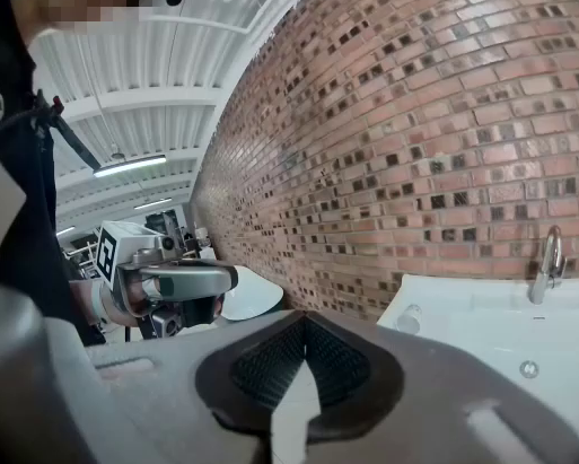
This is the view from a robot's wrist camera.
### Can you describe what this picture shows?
A wide-angle gripper camera view shows a brick wall, a white basin with a metal faucet, and a person in dark clothes holding another gripper-like device under a white ceiling with strip lights.

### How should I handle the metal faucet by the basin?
Gently, without forcing it

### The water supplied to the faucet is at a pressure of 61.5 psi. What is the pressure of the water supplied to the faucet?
61.5 psi

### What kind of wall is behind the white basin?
A reddish brick wall

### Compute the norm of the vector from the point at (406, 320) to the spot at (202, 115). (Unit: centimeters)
Somewhere around 315.9cm.

